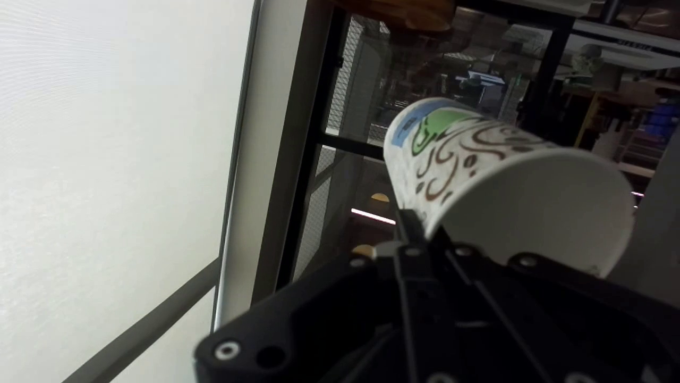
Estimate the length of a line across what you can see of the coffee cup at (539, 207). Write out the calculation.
Physical size: about 12.3 cm
Opposite edges: (383, 148), (629, 241)
Size in pixels = sqrt((629 - 383)^2 + (241 - 148)^2) = 263 px
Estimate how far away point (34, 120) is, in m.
0.487
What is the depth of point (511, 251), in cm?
20.3
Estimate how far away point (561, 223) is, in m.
0.184
